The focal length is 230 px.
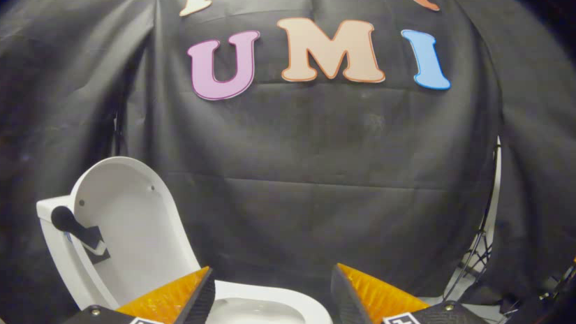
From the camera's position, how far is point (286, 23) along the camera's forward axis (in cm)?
74.3

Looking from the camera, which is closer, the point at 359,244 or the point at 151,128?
the point at 359,244

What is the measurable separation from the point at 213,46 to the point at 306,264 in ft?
3.491

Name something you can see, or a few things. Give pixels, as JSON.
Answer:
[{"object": "tank", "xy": [48, 211]}]

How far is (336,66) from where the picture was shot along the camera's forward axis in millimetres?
733

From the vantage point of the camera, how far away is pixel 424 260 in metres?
0.695

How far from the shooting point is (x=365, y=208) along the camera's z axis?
0.728 m

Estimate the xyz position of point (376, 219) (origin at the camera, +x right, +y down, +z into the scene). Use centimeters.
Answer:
(30.6, 21.8, 71.9)

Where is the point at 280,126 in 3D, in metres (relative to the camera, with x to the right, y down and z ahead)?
(-0.025, -0.141, 0.787)

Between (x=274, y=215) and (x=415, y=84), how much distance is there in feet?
2.466

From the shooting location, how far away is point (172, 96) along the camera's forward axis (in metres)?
0.856

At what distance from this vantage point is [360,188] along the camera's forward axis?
73.4cm

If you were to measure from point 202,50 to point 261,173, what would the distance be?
66.1cm

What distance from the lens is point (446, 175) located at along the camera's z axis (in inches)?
26.43

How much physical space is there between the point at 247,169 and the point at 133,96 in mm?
626

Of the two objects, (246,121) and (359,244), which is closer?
(359,244)

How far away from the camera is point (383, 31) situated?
2.316ft

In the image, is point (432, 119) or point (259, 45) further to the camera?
point (259, 45)
